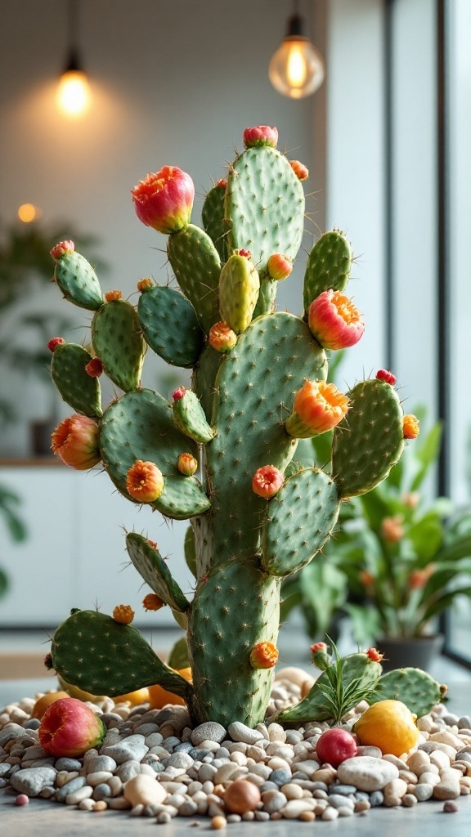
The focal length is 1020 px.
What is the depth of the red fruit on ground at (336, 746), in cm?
112.5
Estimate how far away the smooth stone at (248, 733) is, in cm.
118.5
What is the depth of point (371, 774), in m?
1.066
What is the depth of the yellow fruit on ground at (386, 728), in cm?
117.3
